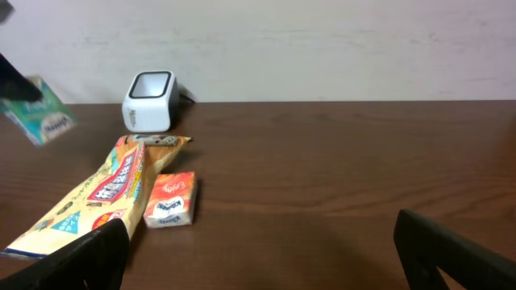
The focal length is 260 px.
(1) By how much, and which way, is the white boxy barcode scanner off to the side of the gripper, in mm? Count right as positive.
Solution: -195
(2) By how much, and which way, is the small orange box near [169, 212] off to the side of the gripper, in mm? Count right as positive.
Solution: -96
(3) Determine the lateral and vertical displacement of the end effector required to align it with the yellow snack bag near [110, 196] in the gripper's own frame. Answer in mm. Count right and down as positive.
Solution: (-170, 110)
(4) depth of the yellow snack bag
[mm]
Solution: 301
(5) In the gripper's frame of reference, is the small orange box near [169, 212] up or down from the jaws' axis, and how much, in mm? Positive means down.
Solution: 117
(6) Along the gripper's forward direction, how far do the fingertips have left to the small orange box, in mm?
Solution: 158
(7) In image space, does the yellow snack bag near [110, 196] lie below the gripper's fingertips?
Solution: no
